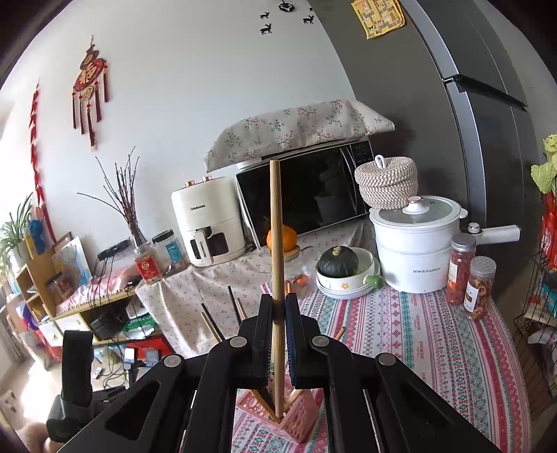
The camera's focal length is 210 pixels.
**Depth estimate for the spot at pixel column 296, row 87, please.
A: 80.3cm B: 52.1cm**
A

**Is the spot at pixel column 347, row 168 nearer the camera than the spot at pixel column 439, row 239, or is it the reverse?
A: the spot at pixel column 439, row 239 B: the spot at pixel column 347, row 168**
A

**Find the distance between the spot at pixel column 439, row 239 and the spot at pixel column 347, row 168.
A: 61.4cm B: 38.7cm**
B

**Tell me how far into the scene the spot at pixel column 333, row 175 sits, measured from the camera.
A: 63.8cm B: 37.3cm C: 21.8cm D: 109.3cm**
A

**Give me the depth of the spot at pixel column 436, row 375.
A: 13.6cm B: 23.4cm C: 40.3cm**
B

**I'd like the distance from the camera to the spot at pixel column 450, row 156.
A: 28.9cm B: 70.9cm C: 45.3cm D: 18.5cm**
C

